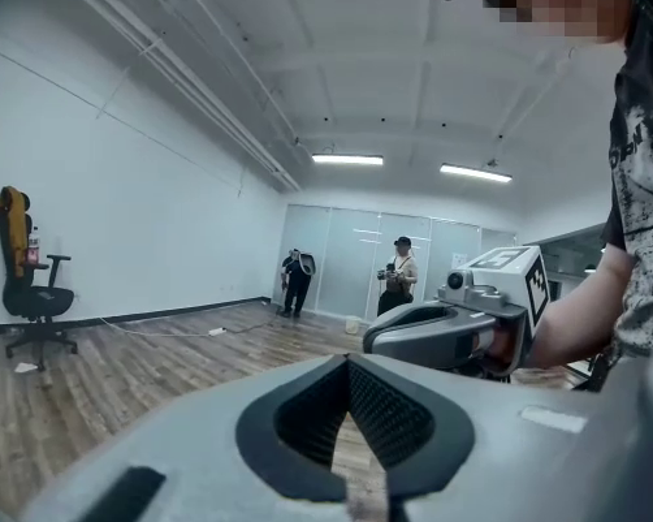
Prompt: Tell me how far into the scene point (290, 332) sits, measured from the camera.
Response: Its depth is about 2.847 meters.

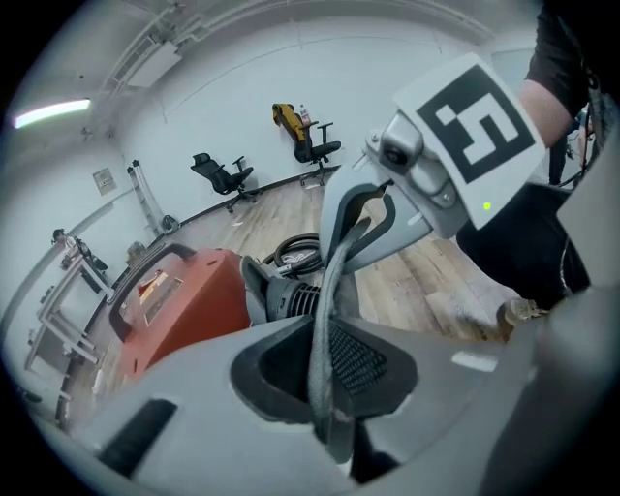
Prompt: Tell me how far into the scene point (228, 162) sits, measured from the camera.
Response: Its depth is about 2.153 meters.

